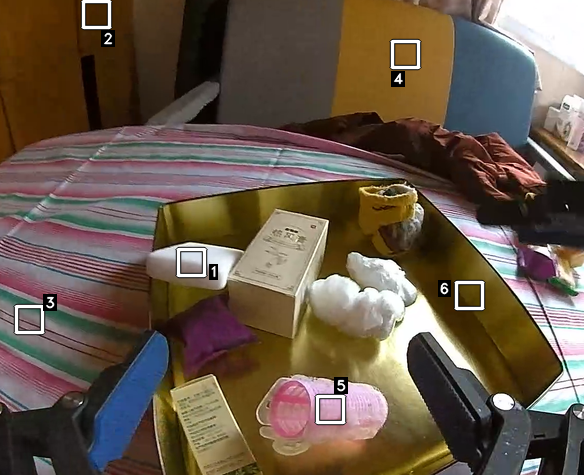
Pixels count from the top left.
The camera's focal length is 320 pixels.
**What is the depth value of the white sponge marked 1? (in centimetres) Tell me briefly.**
Close to 20.2 centimetres.

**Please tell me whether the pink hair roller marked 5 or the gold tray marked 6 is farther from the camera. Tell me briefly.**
The gold tray is farther.

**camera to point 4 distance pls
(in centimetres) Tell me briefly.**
Approximately 82.7 centimetres.

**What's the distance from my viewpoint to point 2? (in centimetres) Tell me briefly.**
Somewhere near 75.1 centimetres.

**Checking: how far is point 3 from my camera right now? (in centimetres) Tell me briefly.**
Close to 21.4 centimetres.

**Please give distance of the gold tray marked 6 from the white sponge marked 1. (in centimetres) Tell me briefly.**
~25.2 centimetres

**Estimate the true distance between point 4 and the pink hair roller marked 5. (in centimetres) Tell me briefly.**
Straight line: 101.2 centimetres.

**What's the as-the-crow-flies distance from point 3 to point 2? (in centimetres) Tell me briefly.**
About 111.2 centimetres.

